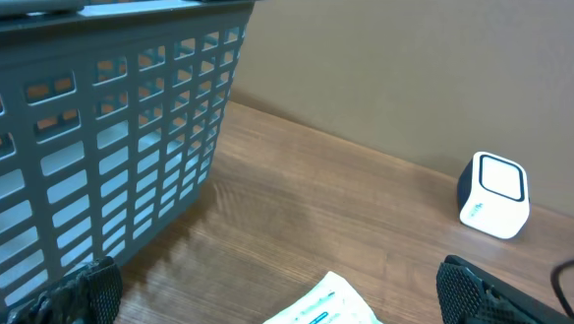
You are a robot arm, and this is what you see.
### How far apart, point to point, are the white box @ <493, 195> and pixel <209, 54>? Report lengths in m. Digits only.
0.479

### how far pixel <372, 273> from pixel <235, 306>
Report lengths in m. Digits only.
0.180

### Next: pixel <546, 280> or pixel <235, 306>, which is closer to the camera?
pixel <235, 306>

### Which of these is closer to the viewer: the white box @ <493, 195> or pixel <85, 79>?
pixel <85, 79>

### Please report the distance between the lens and pixel <314, 225>. Report lengths in m. Digits only.
0.457

